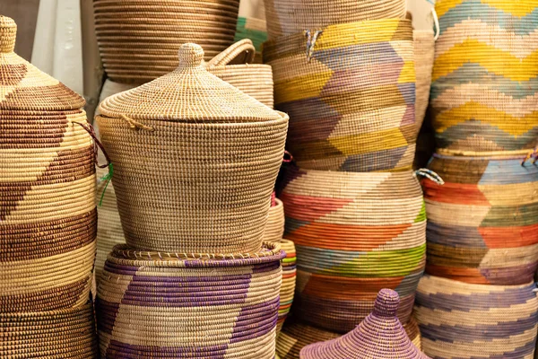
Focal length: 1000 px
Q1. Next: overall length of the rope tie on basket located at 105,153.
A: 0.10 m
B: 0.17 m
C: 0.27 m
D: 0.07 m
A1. B

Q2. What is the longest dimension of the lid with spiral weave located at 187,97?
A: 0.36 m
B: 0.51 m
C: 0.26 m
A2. A

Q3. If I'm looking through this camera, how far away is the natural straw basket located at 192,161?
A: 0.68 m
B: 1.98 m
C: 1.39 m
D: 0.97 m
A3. B

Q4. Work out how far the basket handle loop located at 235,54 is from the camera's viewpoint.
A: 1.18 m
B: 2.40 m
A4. B

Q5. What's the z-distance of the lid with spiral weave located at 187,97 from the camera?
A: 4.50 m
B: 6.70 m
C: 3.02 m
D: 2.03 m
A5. D

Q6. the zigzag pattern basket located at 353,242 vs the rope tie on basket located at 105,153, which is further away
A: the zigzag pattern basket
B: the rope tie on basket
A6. A

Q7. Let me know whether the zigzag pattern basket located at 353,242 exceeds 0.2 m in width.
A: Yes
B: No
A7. A

